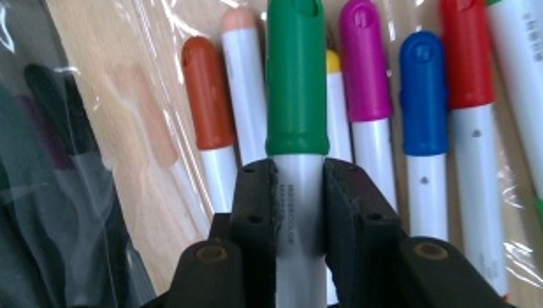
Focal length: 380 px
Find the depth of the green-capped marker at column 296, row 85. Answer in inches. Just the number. 4.3
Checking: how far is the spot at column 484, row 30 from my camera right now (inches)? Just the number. 5.6
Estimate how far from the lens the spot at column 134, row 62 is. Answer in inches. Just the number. 6.9
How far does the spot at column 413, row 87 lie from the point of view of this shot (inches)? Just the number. 5.8
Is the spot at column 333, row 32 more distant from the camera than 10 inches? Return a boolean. False
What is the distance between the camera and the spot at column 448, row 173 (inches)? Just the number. 6.5
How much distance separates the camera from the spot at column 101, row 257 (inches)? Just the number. 7.9
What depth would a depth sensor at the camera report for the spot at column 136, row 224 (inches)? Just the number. 7.5
